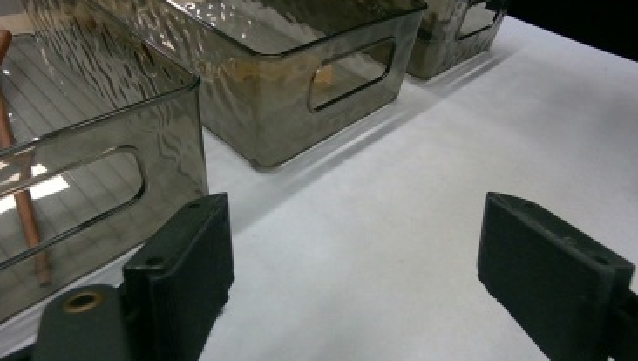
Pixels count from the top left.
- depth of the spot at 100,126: 13.6 centimetres
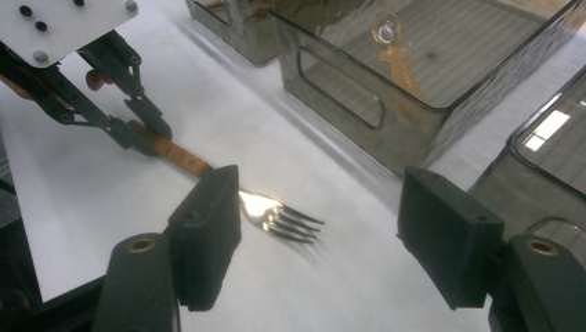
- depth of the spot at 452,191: 8.1 centimetres
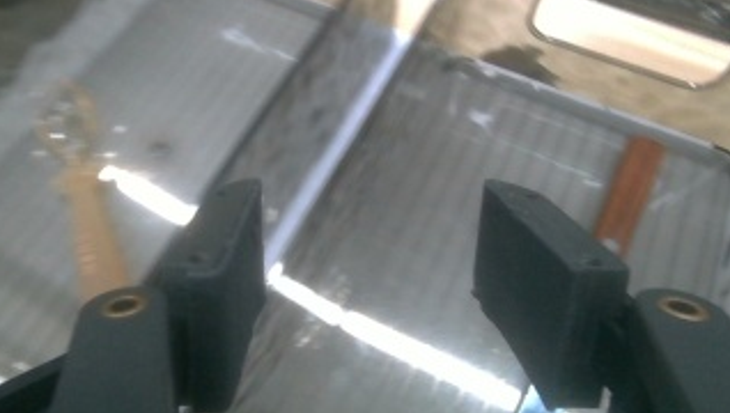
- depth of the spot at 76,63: 26.4 centimetres
